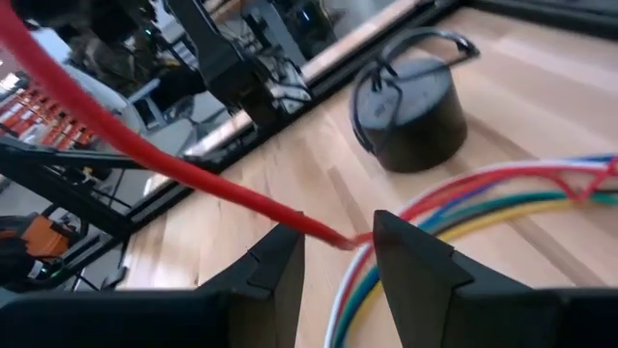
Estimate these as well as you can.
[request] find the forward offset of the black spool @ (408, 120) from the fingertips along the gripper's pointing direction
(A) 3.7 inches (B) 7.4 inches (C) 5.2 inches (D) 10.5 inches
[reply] B
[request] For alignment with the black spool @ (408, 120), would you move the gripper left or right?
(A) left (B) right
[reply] B
